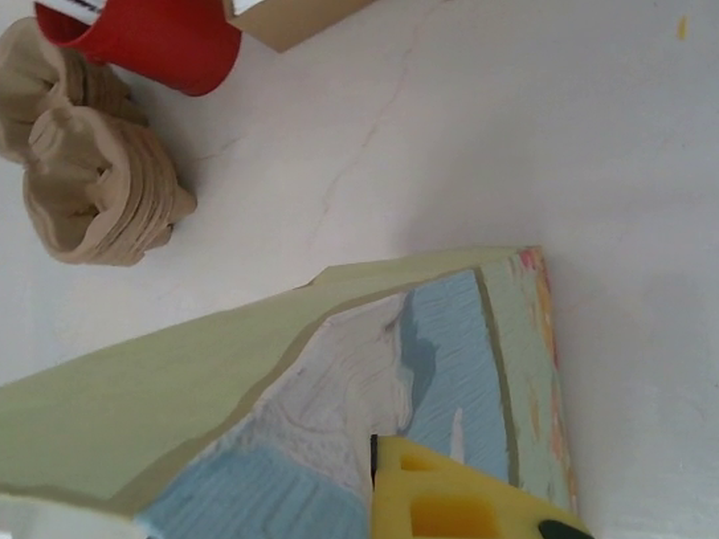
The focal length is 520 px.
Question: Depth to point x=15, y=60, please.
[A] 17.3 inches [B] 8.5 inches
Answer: [A]

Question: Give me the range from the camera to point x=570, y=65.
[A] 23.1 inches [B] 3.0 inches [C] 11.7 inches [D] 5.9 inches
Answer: [C]

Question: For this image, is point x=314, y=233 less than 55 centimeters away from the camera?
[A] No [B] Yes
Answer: [B]

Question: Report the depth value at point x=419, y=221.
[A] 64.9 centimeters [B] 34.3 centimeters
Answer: [B]

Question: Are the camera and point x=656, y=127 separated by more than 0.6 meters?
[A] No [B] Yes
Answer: [A]

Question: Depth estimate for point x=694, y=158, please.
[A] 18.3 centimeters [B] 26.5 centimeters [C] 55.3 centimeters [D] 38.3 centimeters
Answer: [B]

